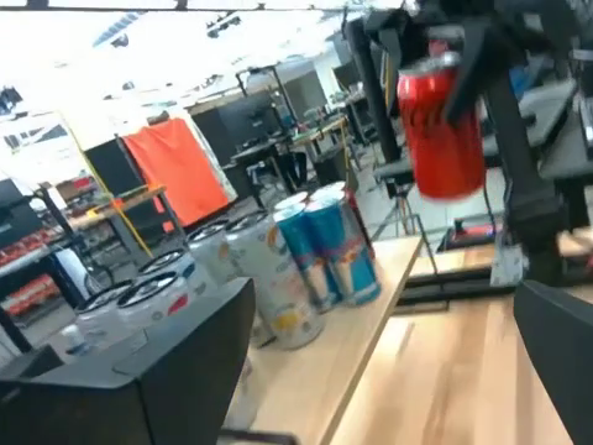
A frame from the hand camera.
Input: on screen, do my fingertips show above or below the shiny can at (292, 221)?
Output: below
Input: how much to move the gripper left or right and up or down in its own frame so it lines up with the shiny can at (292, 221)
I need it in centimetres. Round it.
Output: 8 cm left; 10 cm down
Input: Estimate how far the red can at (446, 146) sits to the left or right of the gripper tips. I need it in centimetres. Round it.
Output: 7 cm right
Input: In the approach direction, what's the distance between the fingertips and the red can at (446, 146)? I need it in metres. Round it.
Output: 0.26 m
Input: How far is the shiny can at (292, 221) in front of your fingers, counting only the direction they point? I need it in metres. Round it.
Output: 0.34 m
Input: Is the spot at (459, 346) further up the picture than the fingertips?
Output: no
